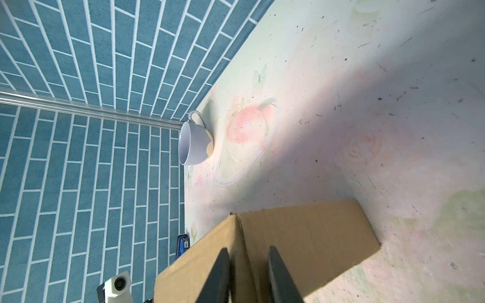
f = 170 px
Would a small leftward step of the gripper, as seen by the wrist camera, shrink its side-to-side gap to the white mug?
Yes.

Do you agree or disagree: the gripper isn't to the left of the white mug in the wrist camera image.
Agree.

